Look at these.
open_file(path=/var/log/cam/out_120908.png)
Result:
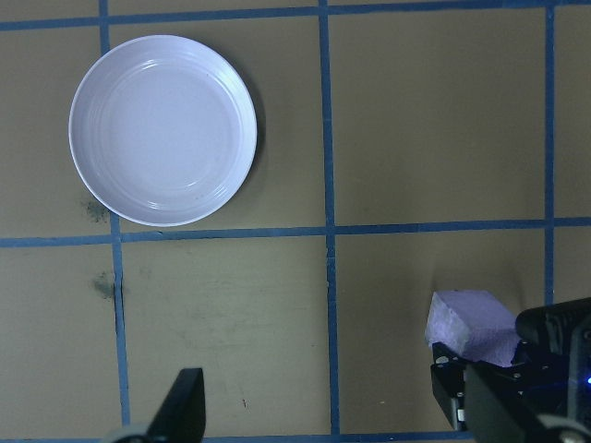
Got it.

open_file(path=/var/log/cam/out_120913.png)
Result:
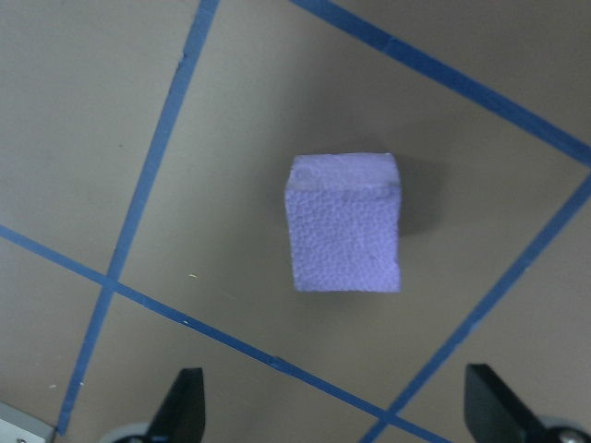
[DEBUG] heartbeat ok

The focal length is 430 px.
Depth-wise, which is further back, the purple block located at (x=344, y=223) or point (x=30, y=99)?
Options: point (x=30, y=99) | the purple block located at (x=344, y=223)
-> point (x=30, y=99)
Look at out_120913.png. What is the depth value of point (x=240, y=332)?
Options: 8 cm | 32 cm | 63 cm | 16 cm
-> 32 cm
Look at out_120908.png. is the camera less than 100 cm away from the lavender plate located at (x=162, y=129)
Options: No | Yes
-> Yes
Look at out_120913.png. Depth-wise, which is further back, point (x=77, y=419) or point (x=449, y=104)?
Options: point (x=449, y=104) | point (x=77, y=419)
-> point (x=77, y=419)
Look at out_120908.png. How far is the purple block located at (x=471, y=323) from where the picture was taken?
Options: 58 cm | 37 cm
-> 37 cm
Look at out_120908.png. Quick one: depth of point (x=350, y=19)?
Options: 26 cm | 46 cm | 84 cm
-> 46 cm
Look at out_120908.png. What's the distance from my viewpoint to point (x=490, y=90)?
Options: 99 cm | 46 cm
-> 46 cm
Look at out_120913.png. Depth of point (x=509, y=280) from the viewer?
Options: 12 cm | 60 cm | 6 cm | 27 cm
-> 27 cm
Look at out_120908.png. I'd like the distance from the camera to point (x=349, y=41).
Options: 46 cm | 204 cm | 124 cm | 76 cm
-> 46 cm
